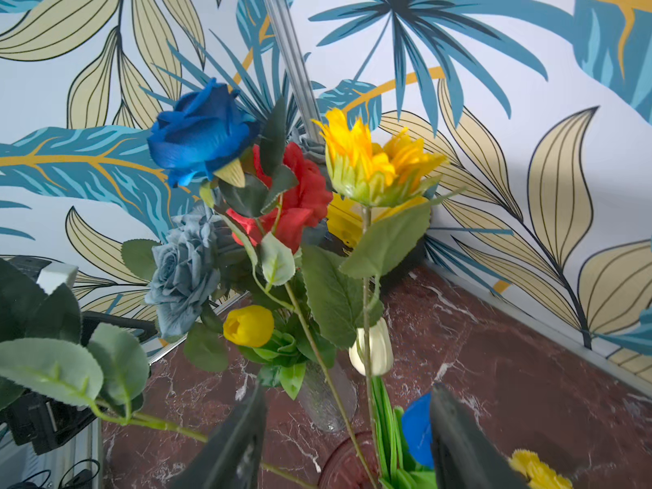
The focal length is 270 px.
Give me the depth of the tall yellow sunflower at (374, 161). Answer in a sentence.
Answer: The tall yellow sunflower at (374, 161) has a depth from the camera of 139 mm.
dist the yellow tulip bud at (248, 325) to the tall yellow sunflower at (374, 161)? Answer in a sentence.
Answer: A string stretched from the yellow tulip bud at (248, 325) to the tall yellow sunflower at (374, 161) would measure 160 mm.
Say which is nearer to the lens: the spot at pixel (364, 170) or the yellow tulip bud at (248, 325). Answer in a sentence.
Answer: In the depth comparison of the spot at pixel (364, 170) and the yellow tulip bud at (248, 325), the closer one is the spot at pixel (364, 170).
